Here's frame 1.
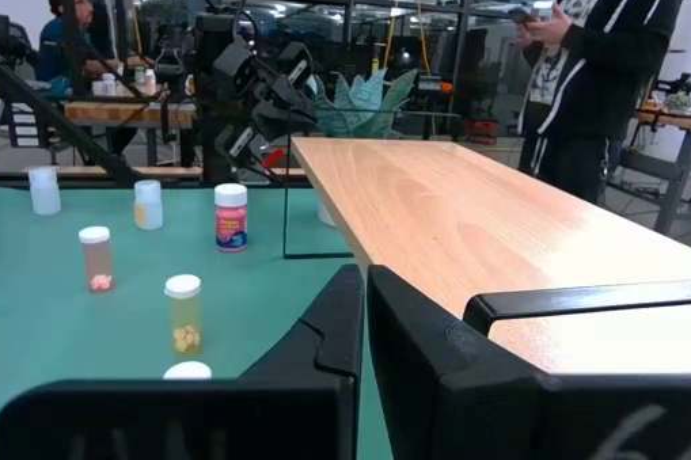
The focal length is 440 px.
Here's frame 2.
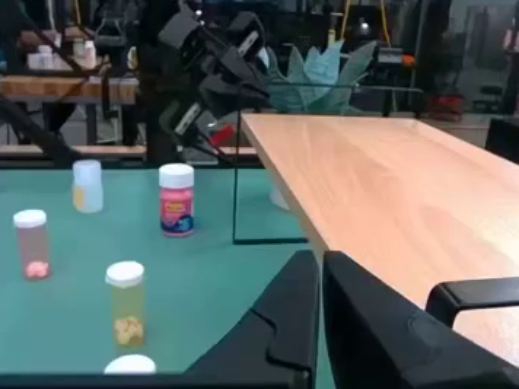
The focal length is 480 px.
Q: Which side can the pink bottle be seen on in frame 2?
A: left
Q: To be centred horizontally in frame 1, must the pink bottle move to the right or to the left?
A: right
